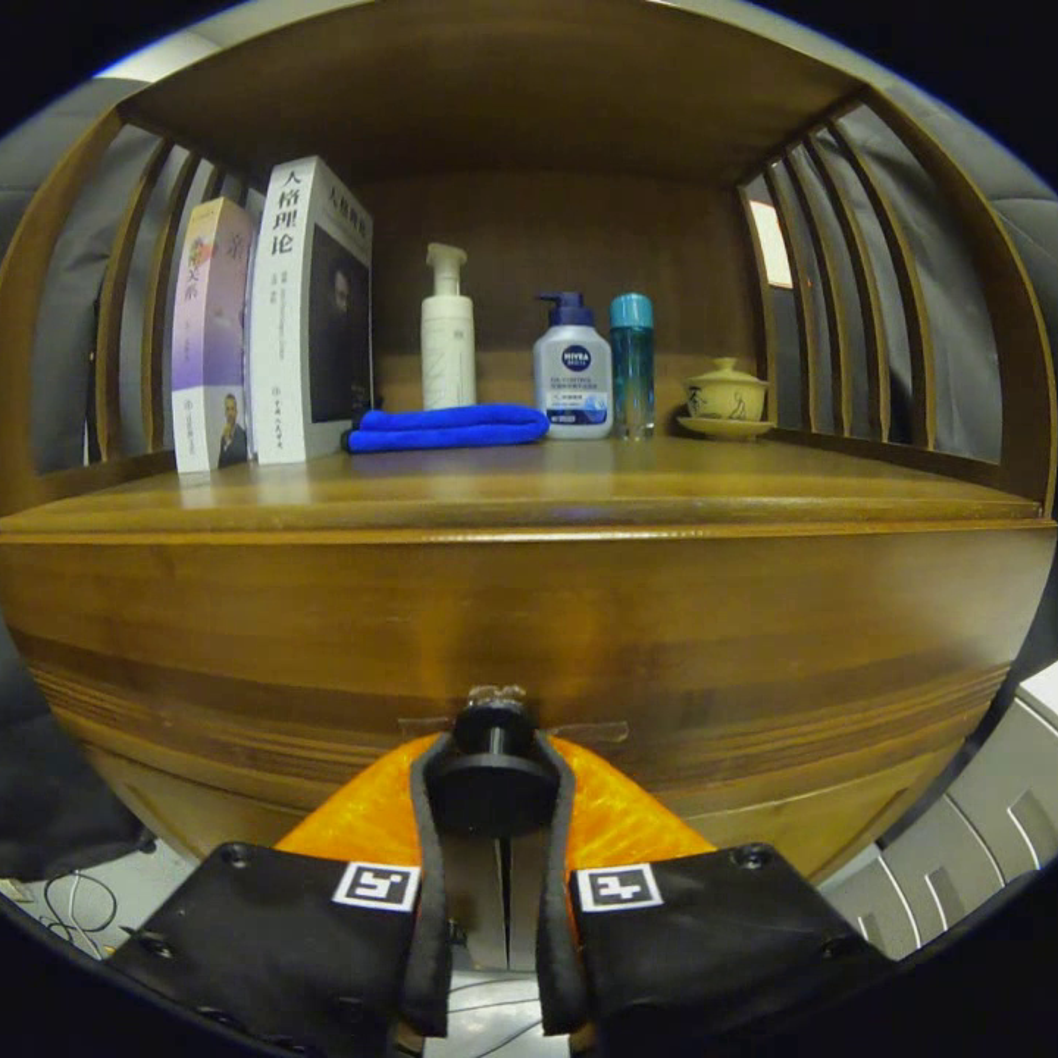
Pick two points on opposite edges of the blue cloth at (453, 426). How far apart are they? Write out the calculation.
Physical size ≈ 13.0 cm
Opposite edges: (348, 432), (547, 422)
Size in pixels = sqrt((547 - 348)^2 + (432 - 422)^2) = 199 px
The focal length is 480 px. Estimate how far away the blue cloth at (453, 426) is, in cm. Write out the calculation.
Distance from the camera = focal length * physical size / size in pixels = 480 * 13.0 / 199 = 31.4 cm
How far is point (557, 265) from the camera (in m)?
0.40
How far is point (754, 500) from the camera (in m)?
0.13
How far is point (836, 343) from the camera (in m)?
0.28
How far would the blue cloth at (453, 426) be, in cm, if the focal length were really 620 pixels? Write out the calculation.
Distance from the camera = focal length * physical size / size in pixels = 620 * 13.0 / 199 = 40.5 cm
